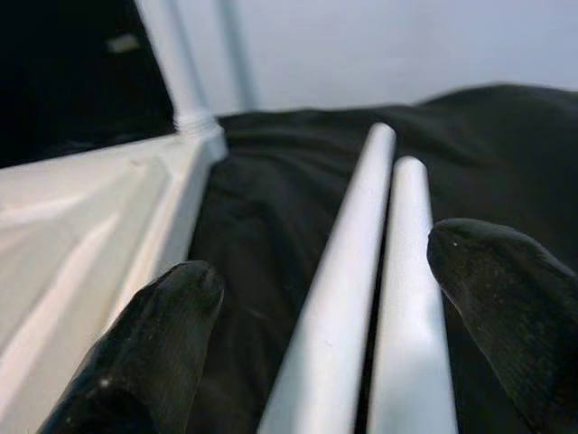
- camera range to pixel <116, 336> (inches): 2.5
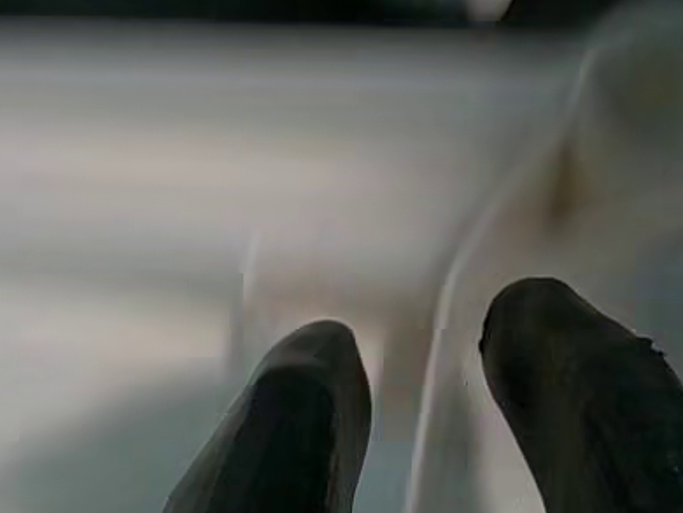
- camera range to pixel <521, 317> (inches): 3.6
